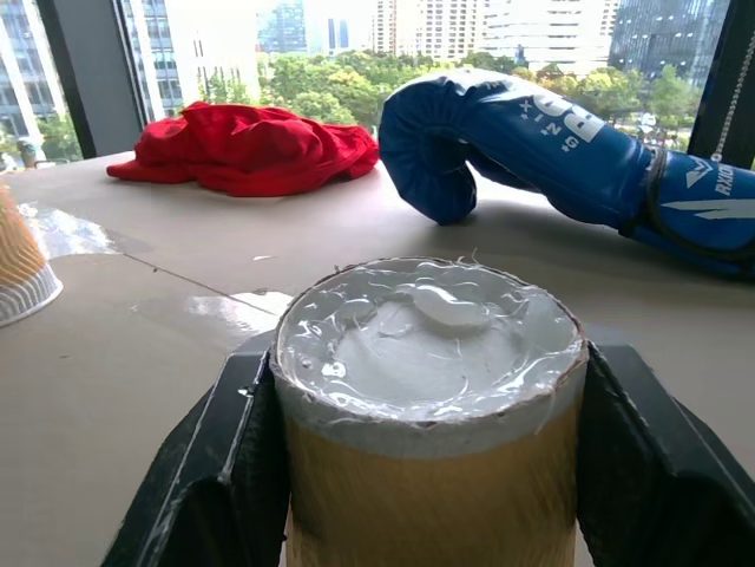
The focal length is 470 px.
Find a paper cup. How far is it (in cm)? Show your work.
Location: (431, 375)
Opposite edges: (283, 412), (577, 412)
Size in the image = 577 - 283 = 294 px
Actual size ≈ 4.4 cm
Depth = focal length * actual size / size in the image = 470 * 4.4 / 294 = 7.0 cm
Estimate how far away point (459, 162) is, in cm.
33.1
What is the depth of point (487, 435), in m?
0.060
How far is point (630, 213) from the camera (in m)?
0.276
